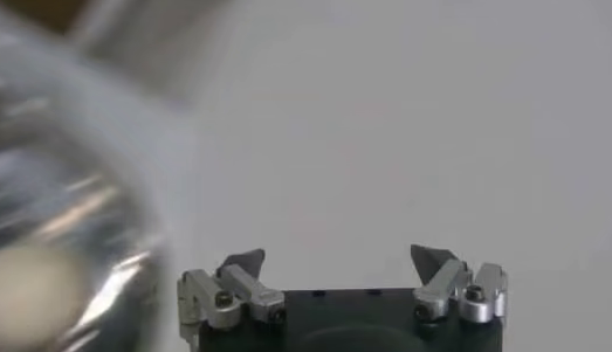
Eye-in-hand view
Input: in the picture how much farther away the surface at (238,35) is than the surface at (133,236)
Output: 0.286 meters
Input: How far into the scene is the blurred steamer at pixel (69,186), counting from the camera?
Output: 0.347 meters
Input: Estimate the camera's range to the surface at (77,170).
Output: 0.351 meters
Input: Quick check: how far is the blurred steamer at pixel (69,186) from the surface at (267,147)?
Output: 0.234 meters
